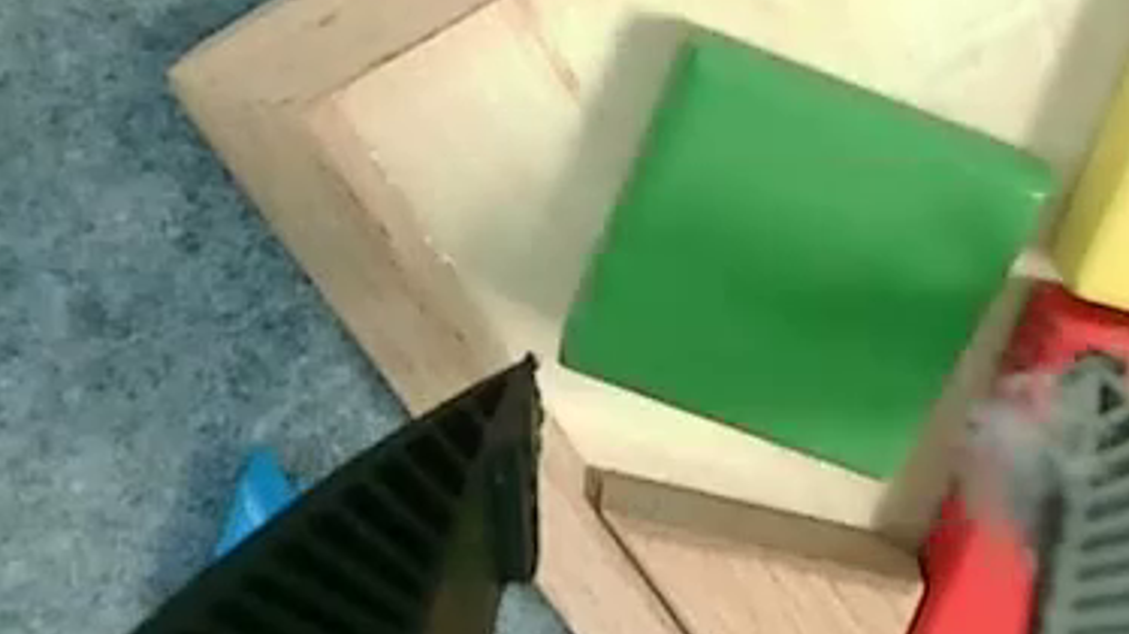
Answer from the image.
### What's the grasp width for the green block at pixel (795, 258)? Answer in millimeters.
About 35 mm.

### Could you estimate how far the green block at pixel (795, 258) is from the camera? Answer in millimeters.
About 126 mm from the camera.

